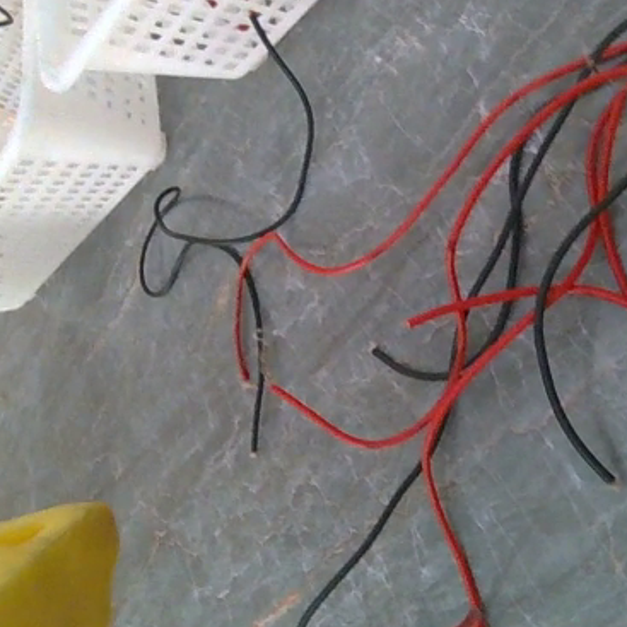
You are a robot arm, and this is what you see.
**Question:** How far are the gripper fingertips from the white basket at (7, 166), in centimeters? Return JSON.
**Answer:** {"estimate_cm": 37.0}

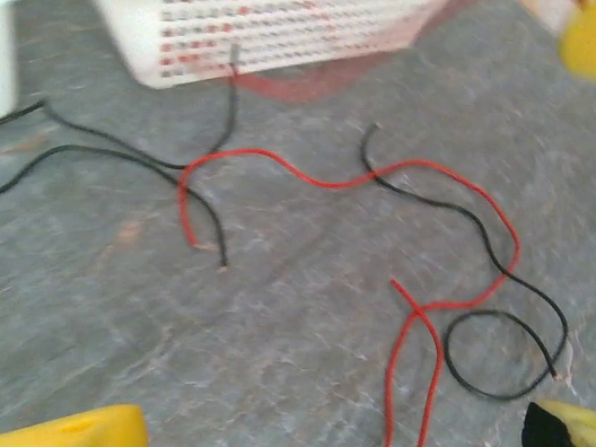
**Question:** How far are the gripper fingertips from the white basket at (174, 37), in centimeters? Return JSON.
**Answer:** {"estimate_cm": 30.0}

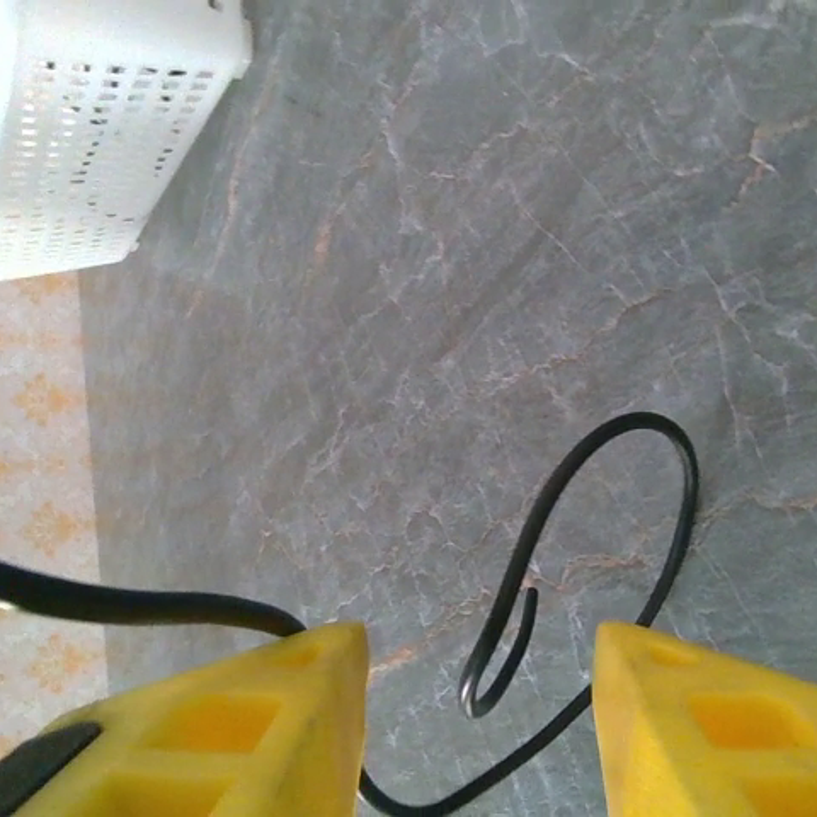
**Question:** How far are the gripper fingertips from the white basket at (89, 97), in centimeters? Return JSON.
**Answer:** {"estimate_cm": 32.9}

